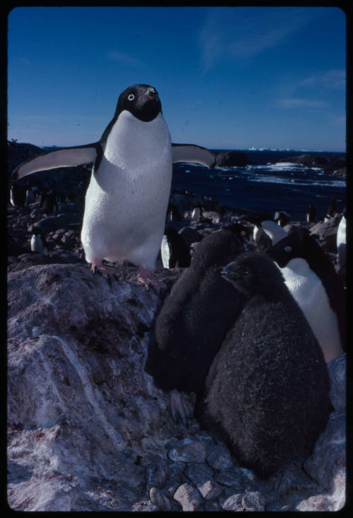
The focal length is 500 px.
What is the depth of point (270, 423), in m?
1.123
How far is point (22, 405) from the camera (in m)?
1.162
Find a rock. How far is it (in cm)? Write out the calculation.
Pixel: (80, 384)
Edges: (73, 266), (75, 509)
Span in pixels = √((75 − 73)² + (509 − 266)²) = 243 px
True span ≈ 60.7 cm
Depth = focal length × true span / span in pixels = 500 × 60.7 / 243 = 124.9 cm
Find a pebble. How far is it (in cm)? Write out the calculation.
Pixel: (188, 452)
Edges: (168, 453), (205, 451)
Span in pixels = √((205 − 168)² + (453 − 451)²) = 37 px
True span ≈ 8.9 cm
Depth = focal length × true span / span in pixels = 500 × 8.9 / 37 = 120.3 cm
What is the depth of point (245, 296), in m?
1.297
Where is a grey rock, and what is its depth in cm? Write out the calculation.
Pixel: (330, 460)
Edges: (330, 509), (332, 412)
Span in pixels = √((332 − 330)² + (509 − 412)²) = 97 px
True span ≈ 21.5 cm
Depth = focal length × true span / span in pixels = 500 × 21.5 / 97 = 110.8 cm
